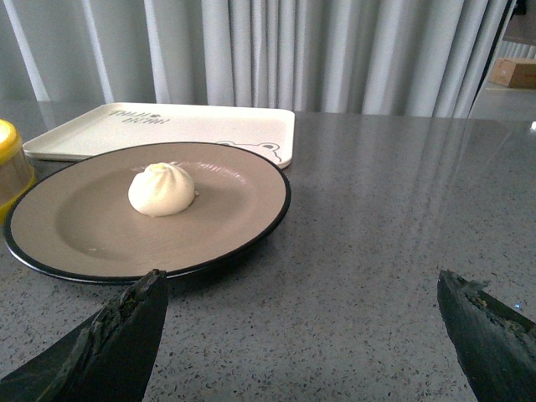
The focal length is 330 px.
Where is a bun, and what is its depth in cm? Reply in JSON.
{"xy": [162, 188], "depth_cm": 28.6}
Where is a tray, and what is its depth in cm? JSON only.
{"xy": [167, 130], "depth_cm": 58.1}
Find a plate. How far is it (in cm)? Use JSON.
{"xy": [83, 244], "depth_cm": 25.8}
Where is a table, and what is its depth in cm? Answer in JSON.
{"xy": [394, 209], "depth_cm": 36.5}
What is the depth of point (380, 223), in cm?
34.1
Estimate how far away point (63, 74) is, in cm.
73.0
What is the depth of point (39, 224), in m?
0.250
